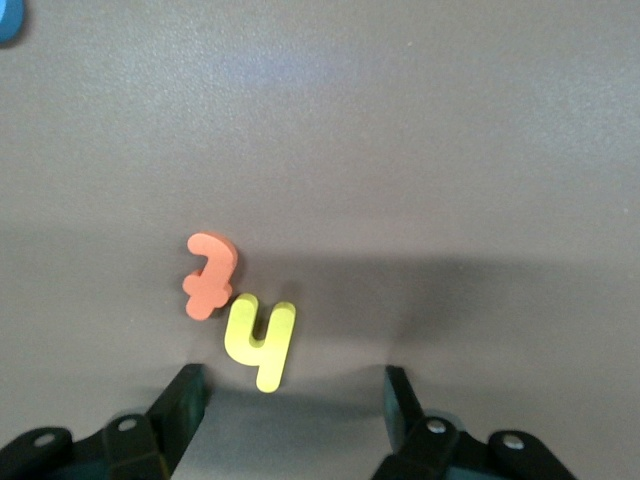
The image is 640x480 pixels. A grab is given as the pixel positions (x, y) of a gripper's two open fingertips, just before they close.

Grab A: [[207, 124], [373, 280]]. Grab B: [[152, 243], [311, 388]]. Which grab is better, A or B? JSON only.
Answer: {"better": "B", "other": "misses"}

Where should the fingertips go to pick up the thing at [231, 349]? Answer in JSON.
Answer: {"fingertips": [[165, 265], [309, 358]]}

